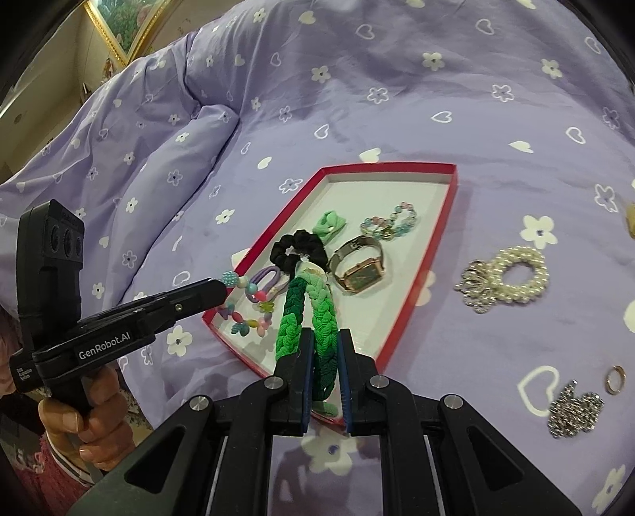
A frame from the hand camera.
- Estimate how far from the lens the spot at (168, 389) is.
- Approximately 9.2 inches.
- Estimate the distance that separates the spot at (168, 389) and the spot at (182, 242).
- Approximately 12.8 inches.
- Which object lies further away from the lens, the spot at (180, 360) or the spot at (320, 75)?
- The spot at (320, 75).
